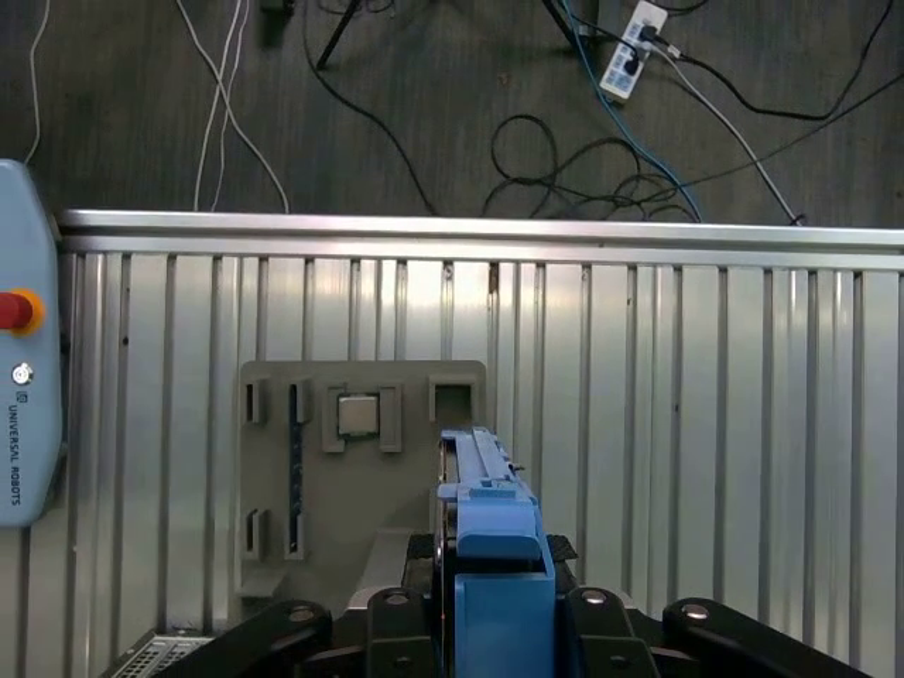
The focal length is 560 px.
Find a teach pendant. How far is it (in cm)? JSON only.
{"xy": [21, 410], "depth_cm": 44.4}
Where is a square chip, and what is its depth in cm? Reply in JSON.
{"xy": [356, 413], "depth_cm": 46.5}
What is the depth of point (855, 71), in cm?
136.4
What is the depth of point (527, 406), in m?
0.484
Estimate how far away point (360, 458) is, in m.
0.472
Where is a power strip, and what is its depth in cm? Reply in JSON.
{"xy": [625, 52], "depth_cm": 132.2}
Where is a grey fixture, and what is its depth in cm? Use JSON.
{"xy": [318, 488], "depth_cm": 47.2}
